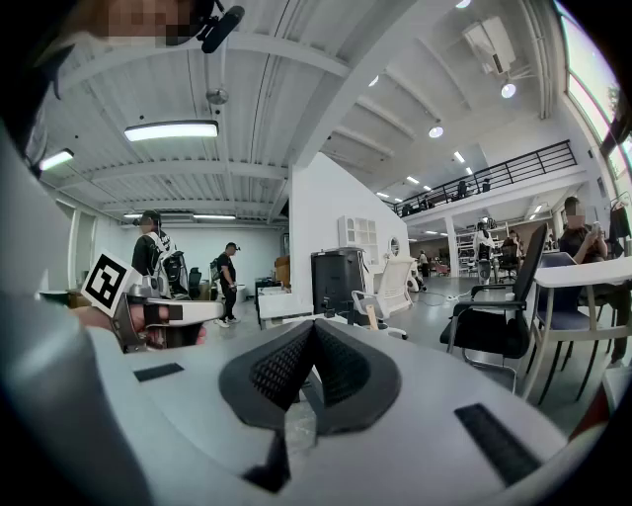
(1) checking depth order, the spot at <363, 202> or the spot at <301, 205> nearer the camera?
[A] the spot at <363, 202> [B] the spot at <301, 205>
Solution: [B] the spot at <301, 205>
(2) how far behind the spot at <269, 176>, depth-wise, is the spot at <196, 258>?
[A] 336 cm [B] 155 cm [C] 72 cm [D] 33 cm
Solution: [B] 155 cm
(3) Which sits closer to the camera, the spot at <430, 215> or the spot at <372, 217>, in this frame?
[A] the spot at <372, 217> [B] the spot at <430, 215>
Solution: [A] the spot at <372, 217>
